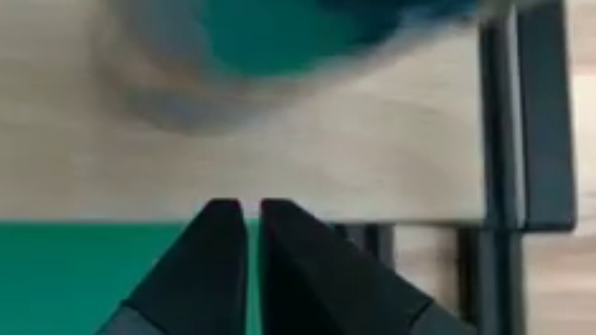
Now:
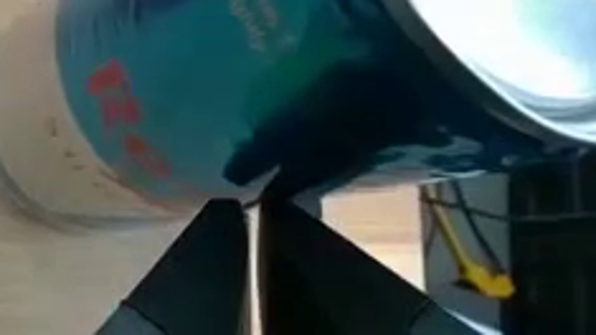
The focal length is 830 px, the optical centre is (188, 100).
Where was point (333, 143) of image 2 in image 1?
moved
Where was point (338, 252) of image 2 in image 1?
on the gripper
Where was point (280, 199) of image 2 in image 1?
on the gripper
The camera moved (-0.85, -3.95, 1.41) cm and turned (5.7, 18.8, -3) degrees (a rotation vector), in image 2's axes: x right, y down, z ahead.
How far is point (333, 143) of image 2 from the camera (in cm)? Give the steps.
Same point in image 1: it moved, so can't triangulate
Depth by eye ≈ 9.2 cm
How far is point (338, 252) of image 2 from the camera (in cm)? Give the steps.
Same point in image 1: it moves with the camera, so can't triangulate
Depth by eye ≈ 8.7 cm
